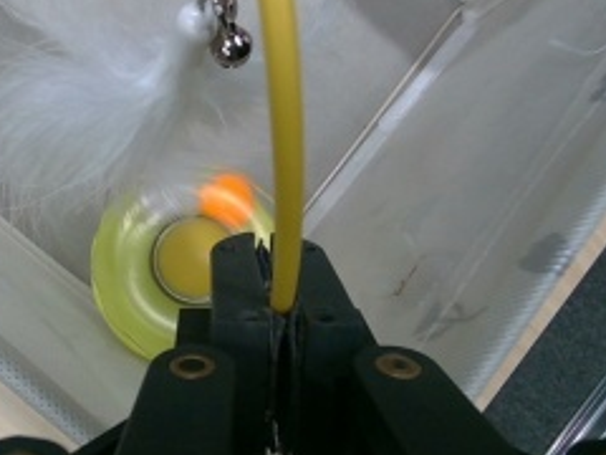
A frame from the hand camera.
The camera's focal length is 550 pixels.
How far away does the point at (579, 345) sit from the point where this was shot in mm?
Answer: 1128 mm
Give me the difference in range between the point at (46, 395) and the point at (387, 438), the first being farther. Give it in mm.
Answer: 37 mm
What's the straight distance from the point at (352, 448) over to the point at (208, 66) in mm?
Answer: 256 mm
